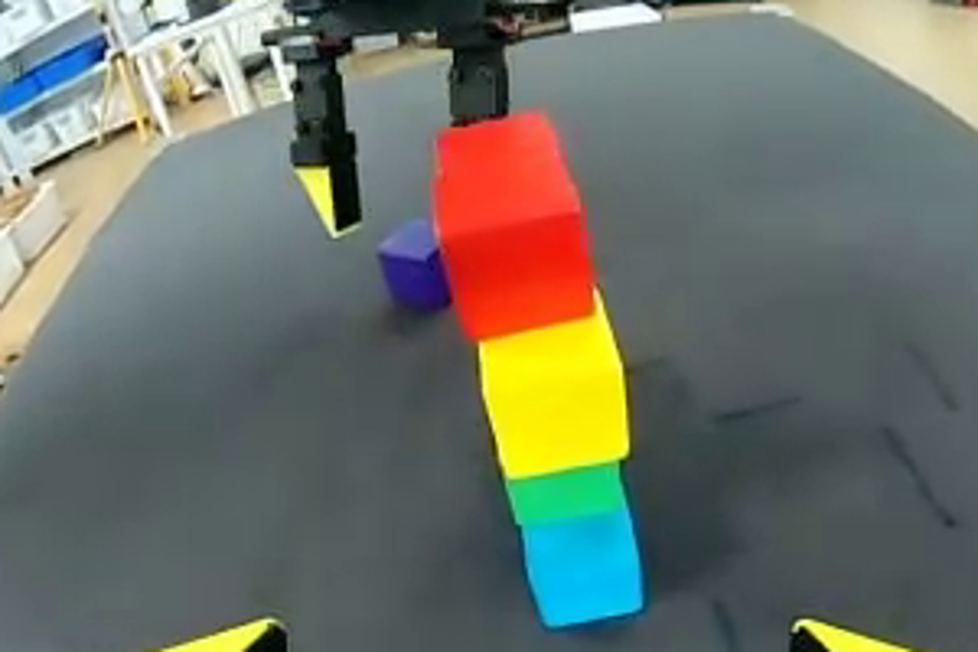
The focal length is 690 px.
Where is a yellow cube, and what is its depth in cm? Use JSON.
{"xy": [552, 379], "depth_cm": 14.7}
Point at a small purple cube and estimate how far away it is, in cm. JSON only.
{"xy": [415, 268], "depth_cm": 30.7}
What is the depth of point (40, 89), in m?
3.110
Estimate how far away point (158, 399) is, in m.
0.306
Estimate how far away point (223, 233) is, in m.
0.426
